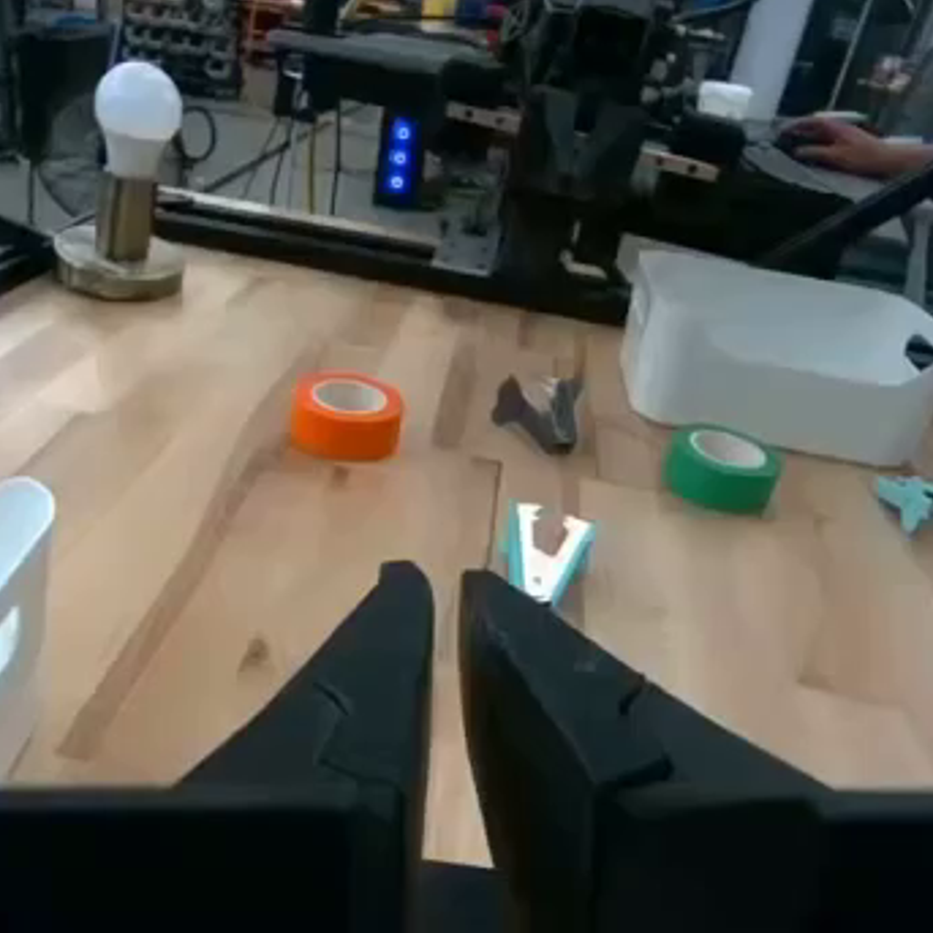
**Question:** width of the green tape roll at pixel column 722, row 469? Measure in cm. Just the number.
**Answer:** 5.8

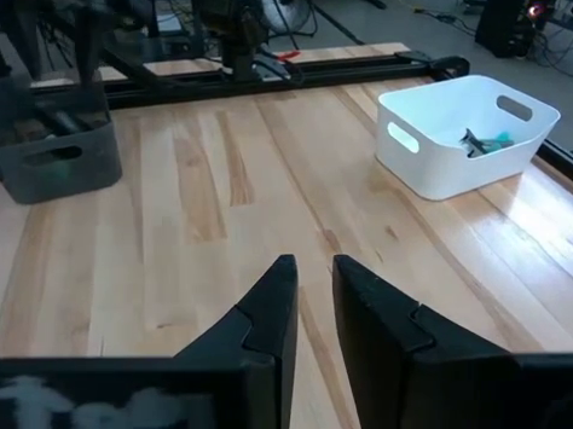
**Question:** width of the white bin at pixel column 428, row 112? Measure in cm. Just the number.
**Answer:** 22.3

